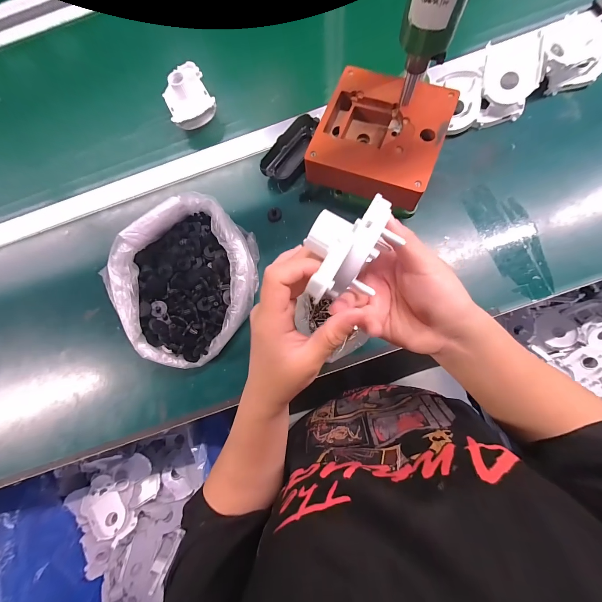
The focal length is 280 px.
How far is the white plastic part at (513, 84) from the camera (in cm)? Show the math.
Edges: (540, 29), (476, 125)
Actual size ≈ 16.0 cm
Size in the image = sqrt((540 - 476)^2 + (125 - 29)^2) = 115 px
Depth = focal length * actual size / size in the image = 280 * 16.0 / 115 = 39.0 cm
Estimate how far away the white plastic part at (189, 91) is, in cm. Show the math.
Edges: (173, 69), (203, 126)
Actual size ≈ 9.8 cm
Size in the image = sqrt((203 - 173)^2 + (126 - 69)^2) = 64 px
Depth = focal length * actual size / size in the image = 280 * 9.8 / 64 = 42.9 cm
